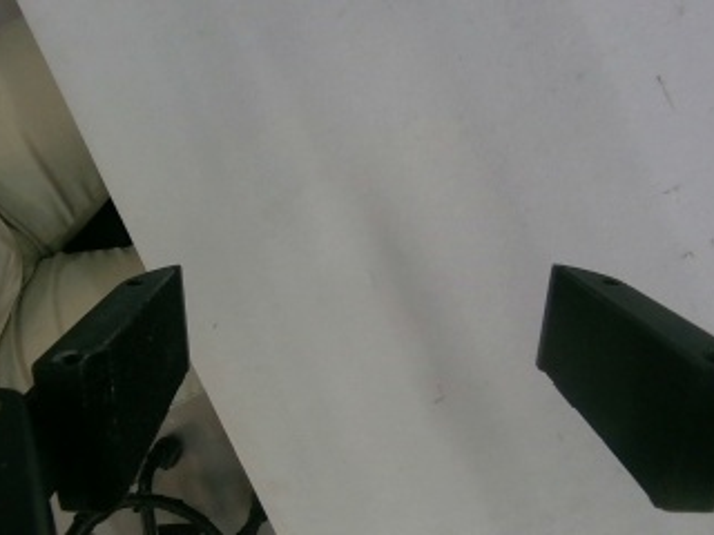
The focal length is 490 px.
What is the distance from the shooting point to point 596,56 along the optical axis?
205mm

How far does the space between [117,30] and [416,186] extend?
16.2 centimetres

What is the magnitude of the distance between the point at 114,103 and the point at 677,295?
0.872 feet

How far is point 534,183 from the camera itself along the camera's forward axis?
211mm

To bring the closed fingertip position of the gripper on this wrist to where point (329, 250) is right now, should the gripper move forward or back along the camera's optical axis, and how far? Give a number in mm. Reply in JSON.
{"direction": "forward", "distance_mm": 109}

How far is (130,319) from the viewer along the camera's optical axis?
75 mm

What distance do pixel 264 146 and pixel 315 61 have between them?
0.044 m

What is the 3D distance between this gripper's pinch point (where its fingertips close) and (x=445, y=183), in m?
0.117

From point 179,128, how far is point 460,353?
0.547ft

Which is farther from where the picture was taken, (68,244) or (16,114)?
(68,244)

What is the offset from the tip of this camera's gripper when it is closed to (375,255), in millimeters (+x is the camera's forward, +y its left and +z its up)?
(107, -8, 12)

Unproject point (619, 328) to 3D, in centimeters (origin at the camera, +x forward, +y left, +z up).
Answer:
(8.4, -4.3, -1.0)

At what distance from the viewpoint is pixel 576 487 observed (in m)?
0.218

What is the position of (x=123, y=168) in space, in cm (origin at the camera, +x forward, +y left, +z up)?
(22.9, 11.4, 4.9)

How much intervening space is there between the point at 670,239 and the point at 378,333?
4.96 inches

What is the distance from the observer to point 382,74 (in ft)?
0.702

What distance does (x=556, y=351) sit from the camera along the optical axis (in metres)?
0.102

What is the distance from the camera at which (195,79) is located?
0.222m

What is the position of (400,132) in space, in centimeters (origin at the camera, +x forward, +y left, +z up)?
(21.5, -1.9, 5.9)

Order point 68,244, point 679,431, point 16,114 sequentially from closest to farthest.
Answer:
point 679,431 → point 16,114 → point 68,244

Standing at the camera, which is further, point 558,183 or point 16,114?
point 16,114

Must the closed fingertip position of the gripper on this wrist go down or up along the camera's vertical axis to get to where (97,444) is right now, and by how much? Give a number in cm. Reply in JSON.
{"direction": "down", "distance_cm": 1.9}

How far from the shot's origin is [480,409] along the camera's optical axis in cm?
22.0

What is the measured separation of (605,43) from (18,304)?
435 millimetres

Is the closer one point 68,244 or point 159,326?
point 159,326

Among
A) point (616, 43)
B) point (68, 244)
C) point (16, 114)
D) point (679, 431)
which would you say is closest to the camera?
point (679, 431)

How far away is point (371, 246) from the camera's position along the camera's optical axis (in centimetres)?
21.9
